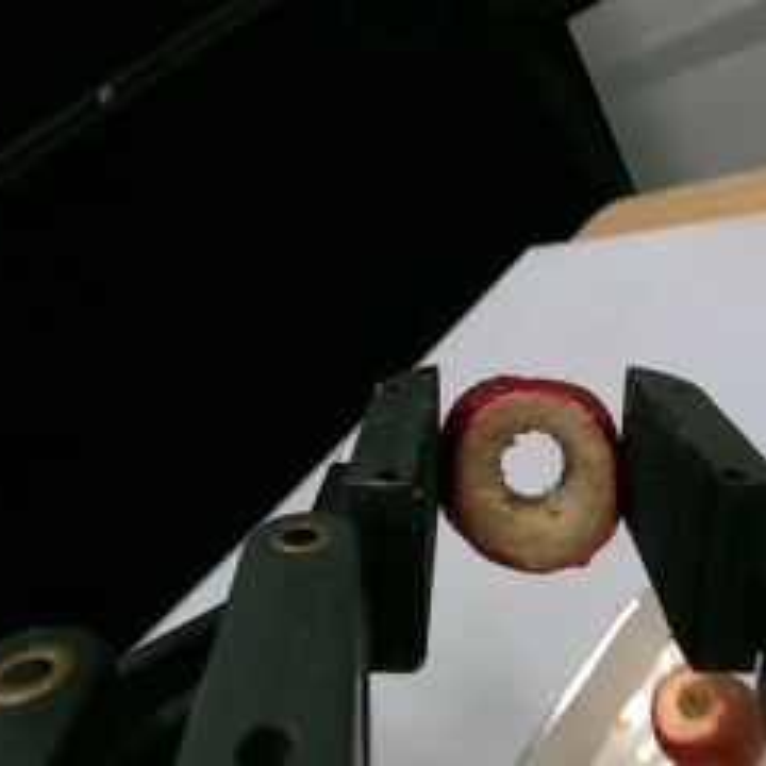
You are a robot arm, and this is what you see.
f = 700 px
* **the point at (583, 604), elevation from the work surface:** 0.0 centimetres
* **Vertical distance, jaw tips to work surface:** 13.5 centimetres
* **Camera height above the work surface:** 19.0 centimetres
